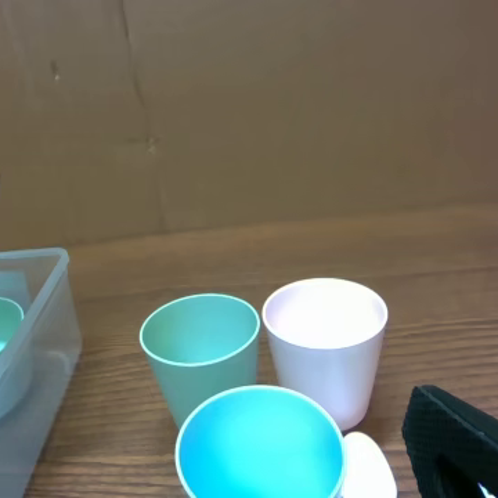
Which gripper-frame move puts the fingers right at the teal bowl at (259, 450), in cm?
3.9 centimetres right, 12.9 centimetres down and 10.3 centimetres forward.

How far must the arm move sideways so the gripper is aligned with the teal cup at (199, 331), in cm?
0.9 centimetres right.

What's the z-distance of the teal cup at (199, 331) from the camera, in cm?
Roughly 33.1 centimetres.

